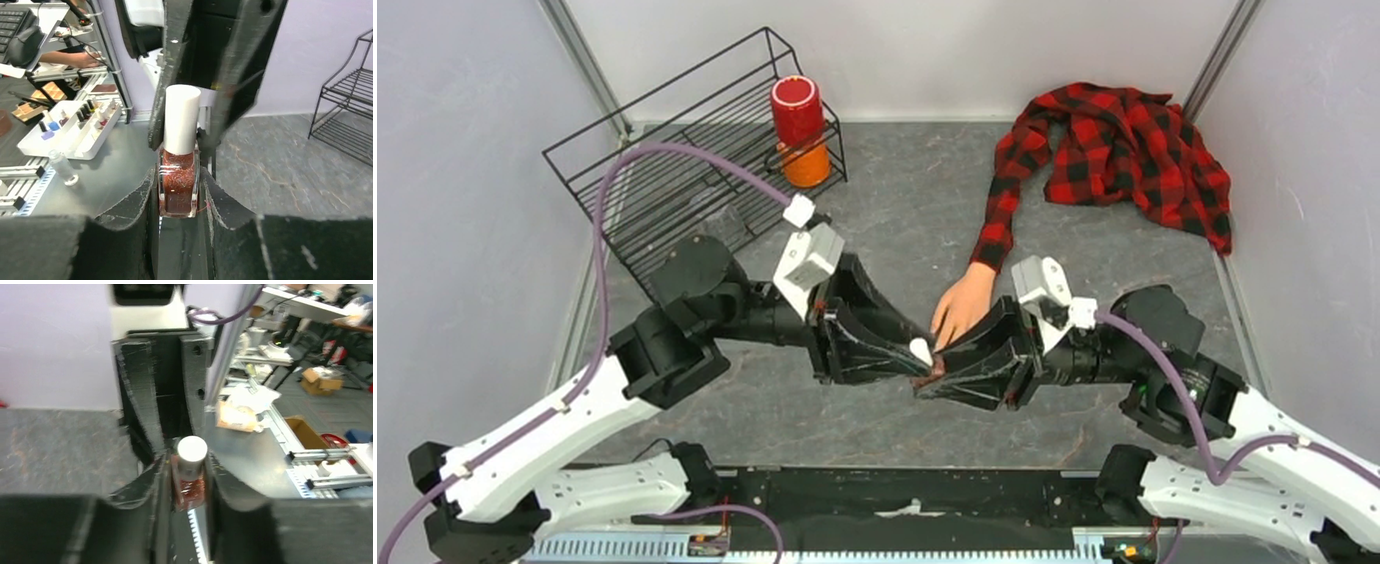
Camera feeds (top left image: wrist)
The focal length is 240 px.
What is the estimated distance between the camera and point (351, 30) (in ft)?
2.115

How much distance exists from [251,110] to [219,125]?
767 mm

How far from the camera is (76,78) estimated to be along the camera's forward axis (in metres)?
1.214

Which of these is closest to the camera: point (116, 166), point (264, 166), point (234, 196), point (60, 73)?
point (234, 196)

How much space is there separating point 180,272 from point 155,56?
42.9 cm

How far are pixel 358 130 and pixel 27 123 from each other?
241.8 cm

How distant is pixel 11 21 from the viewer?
518 millimetres

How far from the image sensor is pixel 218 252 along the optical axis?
74 millimetres

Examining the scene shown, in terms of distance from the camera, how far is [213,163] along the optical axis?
65.3 centimetres

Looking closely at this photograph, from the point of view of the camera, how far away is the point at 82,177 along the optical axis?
0.680 meters

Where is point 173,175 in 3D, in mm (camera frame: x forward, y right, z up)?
(113, -6, -17)

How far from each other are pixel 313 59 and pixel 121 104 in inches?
24.91

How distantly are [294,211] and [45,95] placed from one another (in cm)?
198.0

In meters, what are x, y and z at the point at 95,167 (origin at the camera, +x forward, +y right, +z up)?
(0.703, -0.269, -0.081)

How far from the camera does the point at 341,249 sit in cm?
3.2

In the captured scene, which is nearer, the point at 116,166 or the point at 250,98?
the point at 250,98

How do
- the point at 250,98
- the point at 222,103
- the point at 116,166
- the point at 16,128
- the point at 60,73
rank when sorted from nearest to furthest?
1. the point at 222,103
2. the point at 250,98
3. the point at 116,166
4. the point at 60,73
5. the point at 16,128

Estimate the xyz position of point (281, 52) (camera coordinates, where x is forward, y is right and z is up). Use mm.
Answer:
(698, 279, 257)

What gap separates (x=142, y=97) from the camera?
2.748 feet

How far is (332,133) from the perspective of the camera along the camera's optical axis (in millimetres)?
672

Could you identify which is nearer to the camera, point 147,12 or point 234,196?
point 147,12

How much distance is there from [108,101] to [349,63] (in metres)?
0.778
